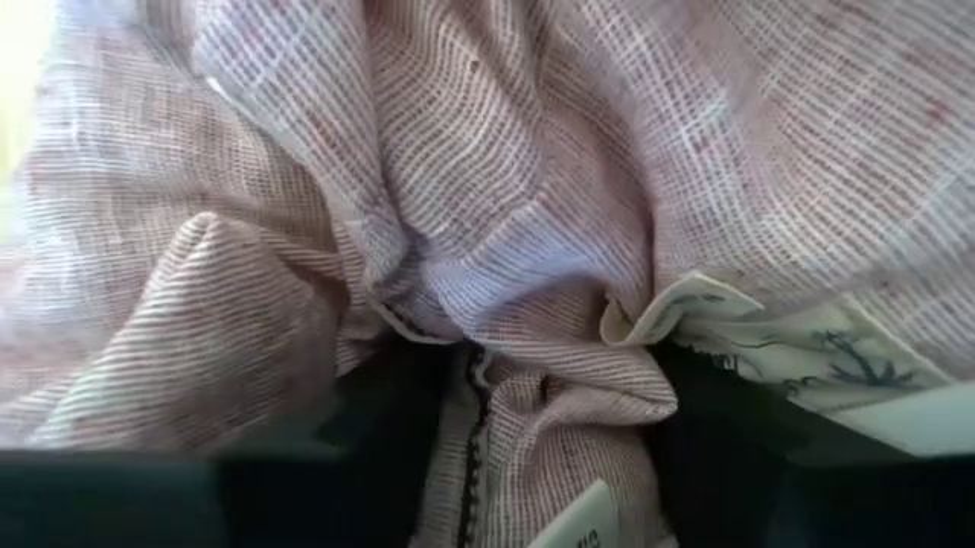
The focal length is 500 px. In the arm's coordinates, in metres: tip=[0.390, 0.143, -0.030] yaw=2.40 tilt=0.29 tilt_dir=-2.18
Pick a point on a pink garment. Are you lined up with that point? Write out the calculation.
Pink garment: at (533, 381)
Spot straight below the gripper: (536, 360)
Offset right in the picture ≈ -0.002 m
Offset up in the picture ≈ 0.002 m
Picture right, in the arm's axes = (cos(yaw), sin(yaw)) = (cos(2.40), sin(2.40)) = (-0.737, 0.675)
Picture up, in the arm's axes = (-sin(yaw), cos(yaw)) = (-0.675, -0.737)
Move = offset right × picture right + offset up × picture up = -0.002 × (-0.737, 0.675) + 0.002 × (-0.675, -0.737) = (0.000, -0.003) m
New position = tip + move = (0.390, 0.143) + (0.000, -0.003) = (0.390, 0.140) m
Distance to move = √(0.000² + (-0.003)²) = 0.003 m
Lined up (within 0.02 m)? 0.003 < 0.02, so yes
